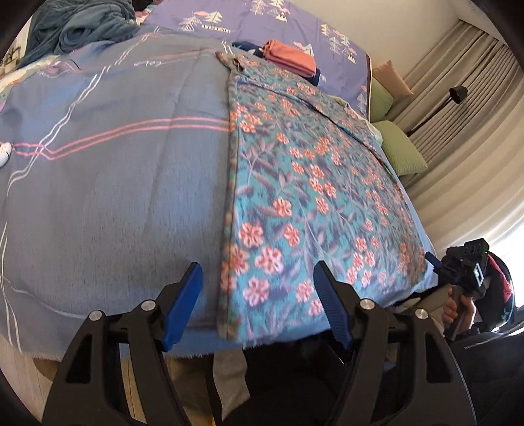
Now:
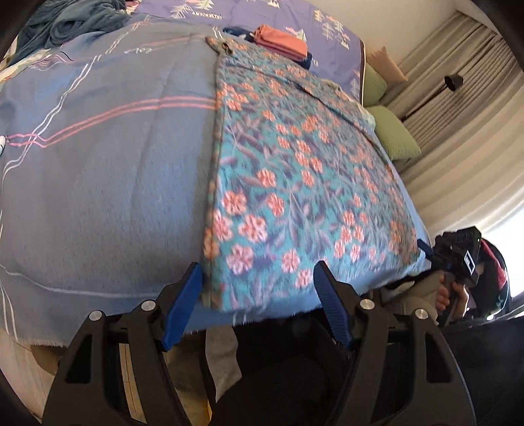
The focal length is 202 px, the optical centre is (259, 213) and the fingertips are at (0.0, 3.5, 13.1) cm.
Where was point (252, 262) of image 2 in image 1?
[267, 294]
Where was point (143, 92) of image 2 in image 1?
[154, 109]
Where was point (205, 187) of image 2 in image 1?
[221, 218]
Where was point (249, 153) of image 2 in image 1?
[265, 181]
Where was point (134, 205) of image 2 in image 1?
[148, 235]
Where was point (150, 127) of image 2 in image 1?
[162, 149]
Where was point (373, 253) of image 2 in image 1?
[383, 277]
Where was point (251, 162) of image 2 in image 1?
[267, 191]
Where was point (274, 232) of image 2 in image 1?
[290, 263]
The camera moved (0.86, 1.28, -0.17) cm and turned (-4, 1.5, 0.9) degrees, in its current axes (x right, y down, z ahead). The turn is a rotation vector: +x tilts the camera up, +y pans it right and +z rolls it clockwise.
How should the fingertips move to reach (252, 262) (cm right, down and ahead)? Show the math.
Same point in image 1: (267, 294)
Lens distortion: too large to triangulate
Estimated depth ≈ 14.1 cm
Right of the camera = (x - centre x) · depth / focal length = (252 - 259) · 14.1 / 202 = -0.5 cm
Down from the camera = (y - centre y) · depth / focal length = (262 - 213) · 14.1 / 202 = 3.4 cm
From the fingertips = (right, down, depth) - fingertips = (-0.5, 3.4, 14.1) - (0.0, 3.5, 13.1) = (-0.5, -0.1, 1.0) cm
Between the fingers? maybe
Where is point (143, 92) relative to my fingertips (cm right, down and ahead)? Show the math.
Same point in image 1: (154, 109)
Lens distortion: too large to triangulate
Estimated depth ≈ 17.3 cm
Right of the camera ≈ -13.3 cm
Down from the camera ≈ -13.8 cm
From the fingertips = (right, down, depth) - fingertips = (-13.3, -13.8, 17.3) - (0.0, 3.5, 13.1) = (-13.3, -17.3, 4.2) cm
Between the fingers? no
